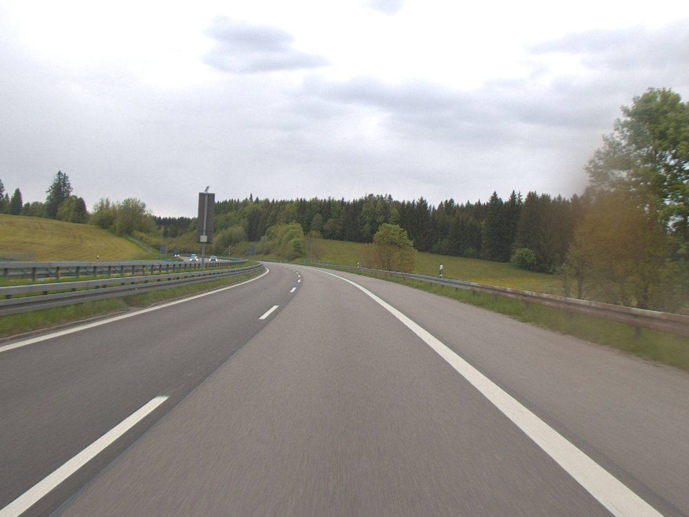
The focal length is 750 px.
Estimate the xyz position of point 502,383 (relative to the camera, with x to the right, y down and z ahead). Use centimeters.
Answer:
(198, 150, 934)

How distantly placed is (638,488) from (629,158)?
20746mm

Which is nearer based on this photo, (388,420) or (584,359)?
(388,420)

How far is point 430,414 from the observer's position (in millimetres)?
7509

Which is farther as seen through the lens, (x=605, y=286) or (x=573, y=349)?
(x=605, y=286)

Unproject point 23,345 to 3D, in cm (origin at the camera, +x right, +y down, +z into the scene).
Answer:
(-586, 151, 1379)

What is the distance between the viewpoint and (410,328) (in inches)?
671

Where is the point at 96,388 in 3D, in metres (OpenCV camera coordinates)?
(-2.98, 1.50, 9.05)

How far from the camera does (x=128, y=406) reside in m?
7.94

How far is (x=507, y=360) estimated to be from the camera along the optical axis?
11.6 m

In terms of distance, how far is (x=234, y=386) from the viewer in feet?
30.2

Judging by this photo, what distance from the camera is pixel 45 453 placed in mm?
6034

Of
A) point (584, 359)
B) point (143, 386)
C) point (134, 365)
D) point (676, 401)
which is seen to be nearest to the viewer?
point (676, 401)

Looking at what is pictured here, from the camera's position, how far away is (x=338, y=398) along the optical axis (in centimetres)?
832

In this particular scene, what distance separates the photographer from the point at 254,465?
18.7 ft

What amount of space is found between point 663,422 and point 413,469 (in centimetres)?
296

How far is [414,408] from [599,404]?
6.67 feet

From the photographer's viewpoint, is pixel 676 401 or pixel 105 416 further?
pixel 676 401

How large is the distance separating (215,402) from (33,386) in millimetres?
2745

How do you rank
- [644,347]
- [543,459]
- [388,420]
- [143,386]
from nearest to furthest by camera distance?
[543,459]
[388,420]
[143,386]
[644,347]

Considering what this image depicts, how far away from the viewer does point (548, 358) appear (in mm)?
11857

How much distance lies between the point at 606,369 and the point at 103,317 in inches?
544

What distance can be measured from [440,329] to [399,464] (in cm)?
1114
